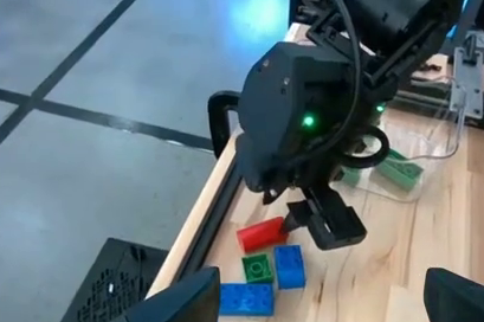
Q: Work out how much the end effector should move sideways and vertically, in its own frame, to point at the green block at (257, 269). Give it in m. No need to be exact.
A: 0.05 m left, then 0.16 m down
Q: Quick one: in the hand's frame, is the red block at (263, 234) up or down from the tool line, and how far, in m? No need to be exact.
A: 0.13 m down
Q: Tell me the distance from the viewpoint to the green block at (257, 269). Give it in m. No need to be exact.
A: around 0.45 m
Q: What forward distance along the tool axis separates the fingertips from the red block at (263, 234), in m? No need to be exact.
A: around 0.34 m
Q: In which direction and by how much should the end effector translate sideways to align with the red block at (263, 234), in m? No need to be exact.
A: 0.04 m left
